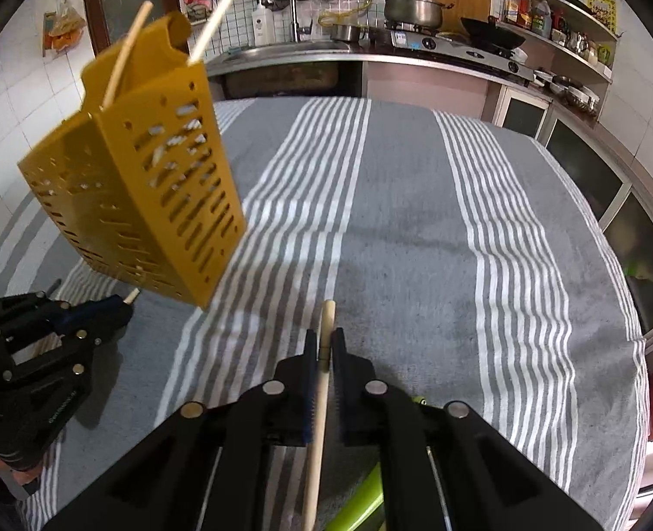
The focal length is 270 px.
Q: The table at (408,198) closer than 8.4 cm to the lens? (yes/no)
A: no
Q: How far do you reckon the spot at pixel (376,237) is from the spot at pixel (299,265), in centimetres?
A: A straight line from the spot at pixel (376,237) to the spot at pixel (299,265) would be 5.6 cm long.
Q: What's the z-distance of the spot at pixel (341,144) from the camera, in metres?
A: The estimated depth of the spot at pixel (341,144) from the camera is 0.258 m.
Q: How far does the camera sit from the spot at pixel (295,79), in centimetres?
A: The spot at pixel (295,79) lies at roughly 78.3 cm from the camera.
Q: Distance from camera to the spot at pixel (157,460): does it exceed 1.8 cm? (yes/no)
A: yes
